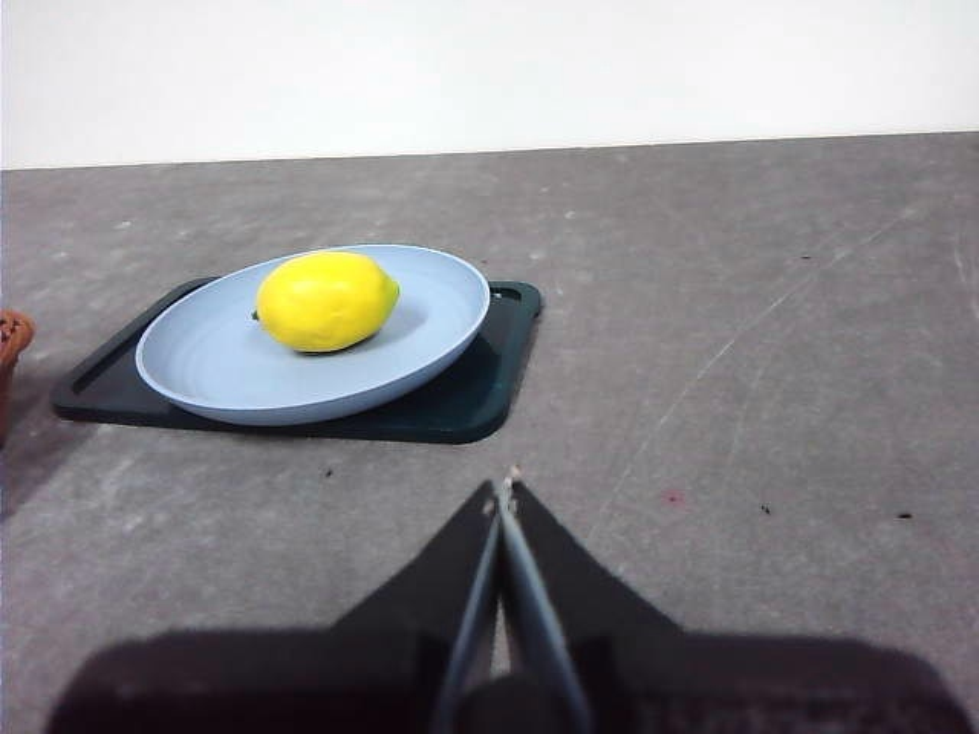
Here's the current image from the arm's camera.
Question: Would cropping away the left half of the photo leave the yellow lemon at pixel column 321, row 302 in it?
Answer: no

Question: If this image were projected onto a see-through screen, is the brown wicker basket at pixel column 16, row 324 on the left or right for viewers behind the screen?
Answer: right

